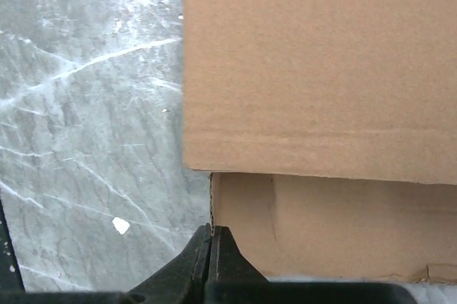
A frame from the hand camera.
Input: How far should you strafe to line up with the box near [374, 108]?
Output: Approximately 49 mm right.
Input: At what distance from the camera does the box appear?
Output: That's 103 mm.
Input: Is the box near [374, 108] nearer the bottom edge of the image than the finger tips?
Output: No.
